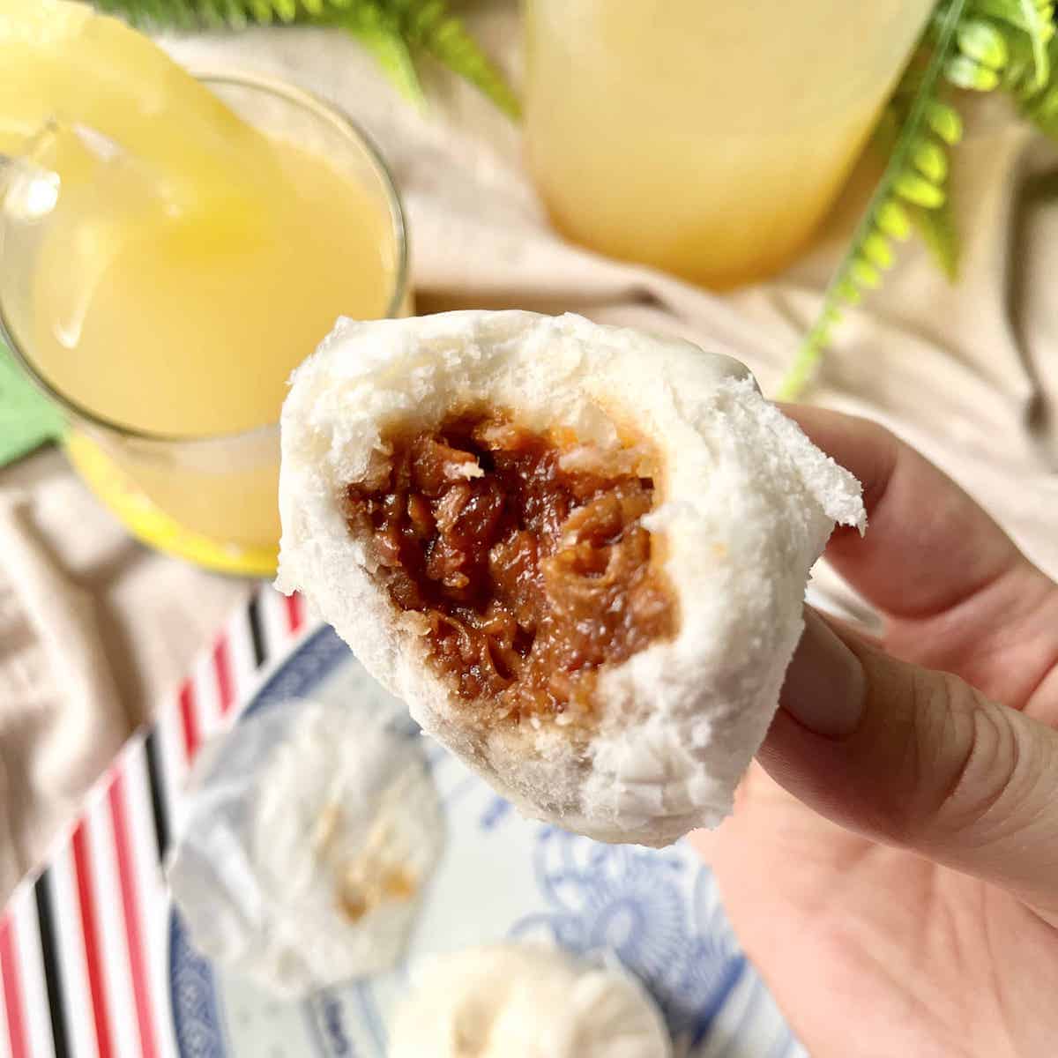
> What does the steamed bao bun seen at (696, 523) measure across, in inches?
Around 2.4 in across.
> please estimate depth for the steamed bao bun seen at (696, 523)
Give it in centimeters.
Approximately 16.3 cm.
